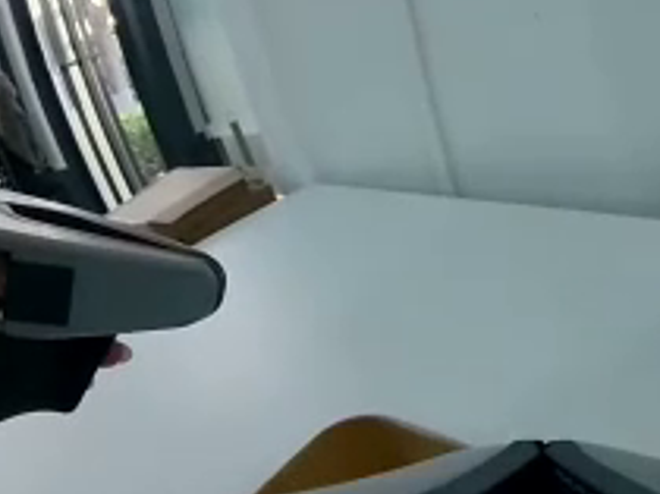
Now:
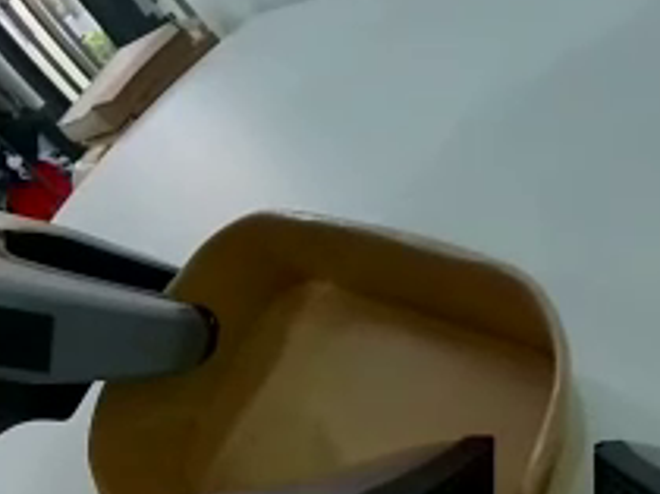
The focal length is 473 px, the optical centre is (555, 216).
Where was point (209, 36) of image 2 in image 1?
[266, 190]
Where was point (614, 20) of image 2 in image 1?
[634, 289]
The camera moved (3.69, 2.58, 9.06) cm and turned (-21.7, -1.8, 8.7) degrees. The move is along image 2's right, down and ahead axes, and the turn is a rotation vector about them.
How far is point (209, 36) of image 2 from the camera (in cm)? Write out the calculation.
Match in image 1: (266, 190)
Lens distortion: too large to triangulate
Estimated depth: about 63.9 cm
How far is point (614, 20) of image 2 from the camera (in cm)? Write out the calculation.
Match in image 1: (634, 289)
Lens distortion: too large to triangulate
Estimated depth: about 28.0 cm
